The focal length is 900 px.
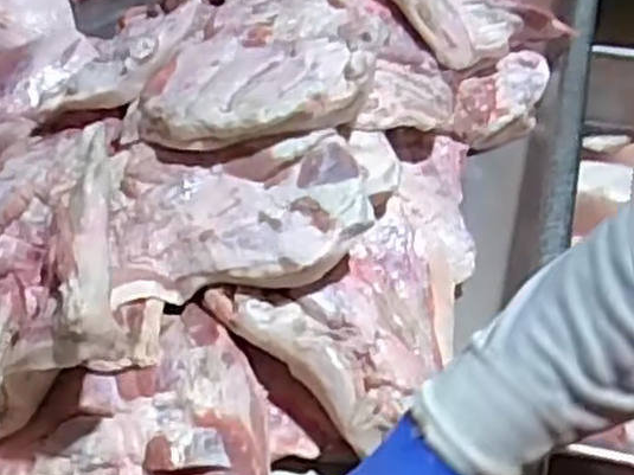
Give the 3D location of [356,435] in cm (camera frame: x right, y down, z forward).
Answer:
(2.5, 13.1, 61.3)

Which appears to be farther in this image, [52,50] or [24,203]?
[52,50]

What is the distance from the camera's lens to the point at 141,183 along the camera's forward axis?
683 mm

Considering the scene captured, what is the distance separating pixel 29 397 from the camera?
597 mm

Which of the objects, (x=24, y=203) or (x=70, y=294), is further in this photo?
(x=24, y=203)

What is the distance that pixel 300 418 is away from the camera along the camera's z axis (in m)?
0.65

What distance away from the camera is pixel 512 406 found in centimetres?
46.3

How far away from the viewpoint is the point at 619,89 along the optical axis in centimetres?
126.4

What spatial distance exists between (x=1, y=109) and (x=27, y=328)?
360mm

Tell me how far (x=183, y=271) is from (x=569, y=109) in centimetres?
44.2

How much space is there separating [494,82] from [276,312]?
374 millimetres

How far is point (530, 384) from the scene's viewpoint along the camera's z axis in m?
0.46

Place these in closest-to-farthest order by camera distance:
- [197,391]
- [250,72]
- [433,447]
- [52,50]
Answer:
[433,447]
[197,391]
[250,72]
[52,50]

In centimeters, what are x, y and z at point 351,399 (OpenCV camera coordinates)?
(2.2, 10.8, 61.3)

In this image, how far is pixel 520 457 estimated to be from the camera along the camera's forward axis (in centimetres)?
46.9

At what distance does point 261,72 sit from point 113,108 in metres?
0.14

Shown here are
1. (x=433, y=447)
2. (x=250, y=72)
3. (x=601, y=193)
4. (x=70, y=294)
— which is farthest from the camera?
(x=601, y=193)

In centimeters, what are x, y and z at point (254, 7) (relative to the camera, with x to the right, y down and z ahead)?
(-5.3, -19.1, 73.8)

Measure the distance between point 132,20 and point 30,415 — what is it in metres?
0.42

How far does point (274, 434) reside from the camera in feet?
2.10

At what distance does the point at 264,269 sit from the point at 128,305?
10.2cm

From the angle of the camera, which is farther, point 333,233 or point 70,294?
point 333,233

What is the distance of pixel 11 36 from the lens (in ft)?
3.06
